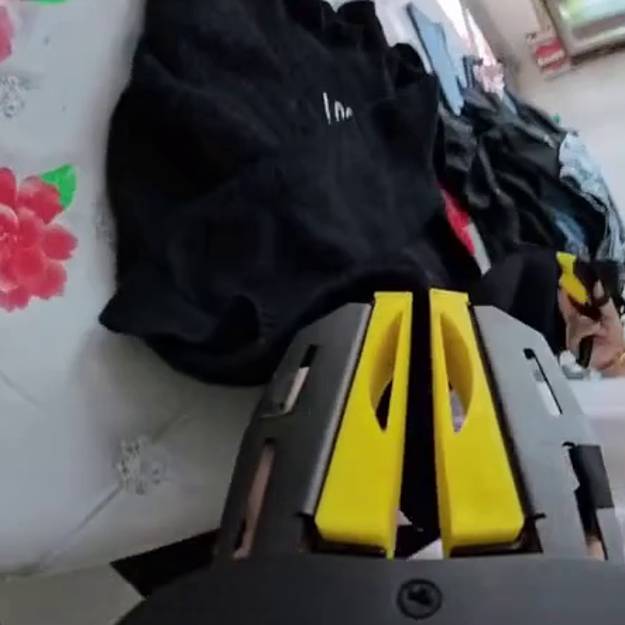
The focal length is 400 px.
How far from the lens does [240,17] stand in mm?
334

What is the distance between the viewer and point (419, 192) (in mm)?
568

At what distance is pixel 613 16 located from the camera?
1770 millimetres

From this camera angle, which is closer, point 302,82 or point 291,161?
point 291,161

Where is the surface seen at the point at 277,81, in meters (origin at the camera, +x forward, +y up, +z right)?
(0.385, 0.241, -0.049)

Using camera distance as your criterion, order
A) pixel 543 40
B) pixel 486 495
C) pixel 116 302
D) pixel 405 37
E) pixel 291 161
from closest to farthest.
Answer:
pixel 486 495
pixel 116 302
pixel 291 161
pixel 405 37
pixel 543 40

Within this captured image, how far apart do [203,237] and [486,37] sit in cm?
270.1

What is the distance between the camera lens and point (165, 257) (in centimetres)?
27.6

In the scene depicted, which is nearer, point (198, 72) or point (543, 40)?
point (198, 72)

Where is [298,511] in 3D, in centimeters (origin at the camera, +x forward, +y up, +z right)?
(6.8, -3.6, -0.4)

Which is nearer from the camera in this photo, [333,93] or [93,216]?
[93,216]

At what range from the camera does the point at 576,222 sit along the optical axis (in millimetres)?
920

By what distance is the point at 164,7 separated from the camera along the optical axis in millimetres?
276

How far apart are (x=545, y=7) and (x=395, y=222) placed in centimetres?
271.6

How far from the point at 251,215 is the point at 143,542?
25.0cm

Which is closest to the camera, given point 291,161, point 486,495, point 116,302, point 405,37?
point 486,495

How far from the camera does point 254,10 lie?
1.287ft

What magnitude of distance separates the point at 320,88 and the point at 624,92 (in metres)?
2.69

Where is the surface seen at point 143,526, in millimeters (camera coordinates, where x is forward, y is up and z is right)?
(233, -136, -117)

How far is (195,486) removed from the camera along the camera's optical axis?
261 millimetres

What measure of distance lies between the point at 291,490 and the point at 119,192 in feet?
0.87

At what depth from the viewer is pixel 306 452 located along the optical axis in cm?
7.7

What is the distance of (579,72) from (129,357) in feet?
10.19
